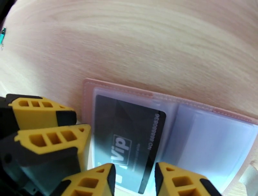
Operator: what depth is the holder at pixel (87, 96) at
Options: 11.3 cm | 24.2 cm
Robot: 11.3 cm
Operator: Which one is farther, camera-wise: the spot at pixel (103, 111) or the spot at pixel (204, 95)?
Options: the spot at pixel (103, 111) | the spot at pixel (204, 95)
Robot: the spot at pixel (103, 111)
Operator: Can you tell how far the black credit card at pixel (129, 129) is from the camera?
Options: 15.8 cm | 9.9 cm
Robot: 9.9 cm
